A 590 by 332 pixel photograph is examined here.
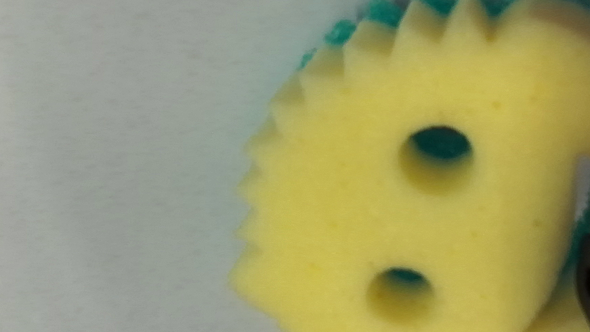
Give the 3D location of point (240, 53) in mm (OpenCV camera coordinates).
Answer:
(-13, -27, 184)

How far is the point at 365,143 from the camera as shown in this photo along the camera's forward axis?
143 mm

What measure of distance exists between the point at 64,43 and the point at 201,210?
0.054 metres

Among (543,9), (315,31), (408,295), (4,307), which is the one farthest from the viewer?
(4,307)

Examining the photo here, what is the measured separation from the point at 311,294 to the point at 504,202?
47 millimetres

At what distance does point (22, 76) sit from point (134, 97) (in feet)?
0.083

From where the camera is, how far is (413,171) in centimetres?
14.7

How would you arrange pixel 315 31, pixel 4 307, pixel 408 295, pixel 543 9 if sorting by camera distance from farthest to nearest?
pixel 4 307 → pixel 315 31 → pixel 408 295 → pixel 543 9

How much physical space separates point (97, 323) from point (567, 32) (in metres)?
0.151

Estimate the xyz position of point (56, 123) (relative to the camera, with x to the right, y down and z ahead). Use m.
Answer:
(-0.058, -0.010, 0.185)

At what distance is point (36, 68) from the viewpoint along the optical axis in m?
0.179

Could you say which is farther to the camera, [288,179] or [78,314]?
[78,314]

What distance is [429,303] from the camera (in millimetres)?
158

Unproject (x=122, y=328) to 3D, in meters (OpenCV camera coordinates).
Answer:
(-0.050, 0.048, 0.213)

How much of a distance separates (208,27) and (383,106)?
5.9 cm

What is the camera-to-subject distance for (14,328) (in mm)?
208

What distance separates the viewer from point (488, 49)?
13.2cm

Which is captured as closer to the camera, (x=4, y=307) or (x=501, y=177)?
(x=501, y=177)

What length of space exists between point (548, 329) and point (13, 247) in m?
0.139

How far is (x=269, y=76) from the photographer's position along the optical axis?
187mm

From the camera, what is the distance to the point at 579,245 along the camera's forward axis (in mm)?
153

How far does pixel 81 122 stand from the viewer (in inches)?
7.31

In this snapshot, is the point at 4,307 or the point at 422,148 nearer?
the point at 422,148
